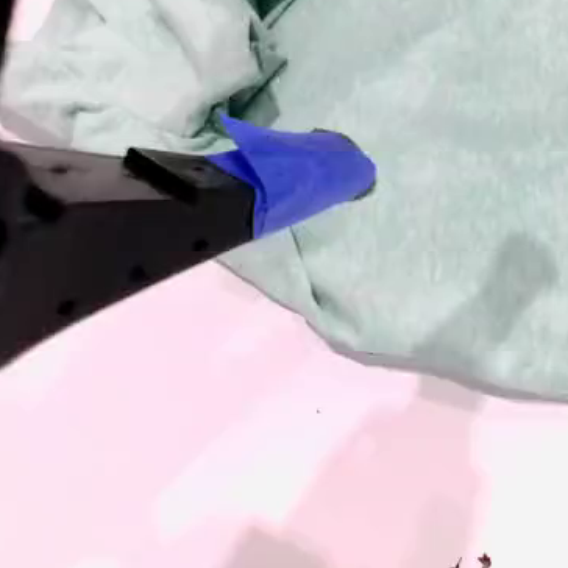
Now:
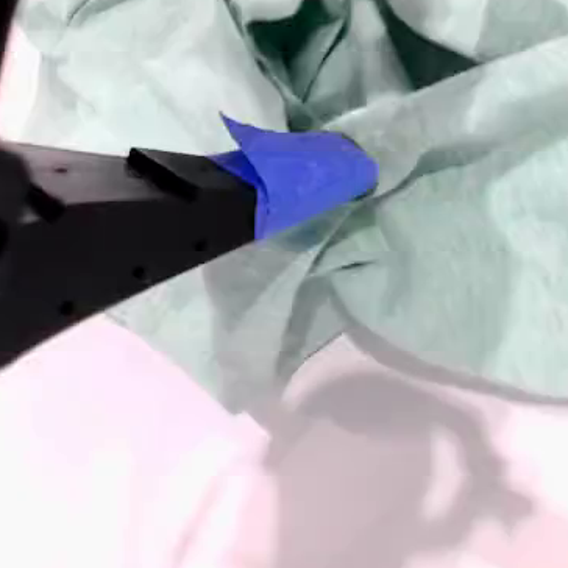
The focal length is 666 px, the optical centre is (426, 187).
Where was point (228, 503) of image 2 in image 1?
[183, 327]
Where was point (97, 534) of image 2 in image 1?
[34, 375]
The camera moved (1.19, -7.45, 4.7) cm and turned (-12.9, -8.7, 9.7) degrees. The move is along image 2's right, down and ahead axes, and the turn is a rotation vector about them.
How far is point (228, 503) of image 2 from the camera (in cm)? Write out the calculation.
Same point in image 1: (183, 327)
Lens distortion: too large to triangulate
Depth ≈ 16.1 cm
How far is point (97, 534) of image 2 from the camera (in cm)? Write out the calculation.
Same point in image 1: (34, 375)
Lens distortion: too large to triangulate
Depth ≈ 18.8 cm
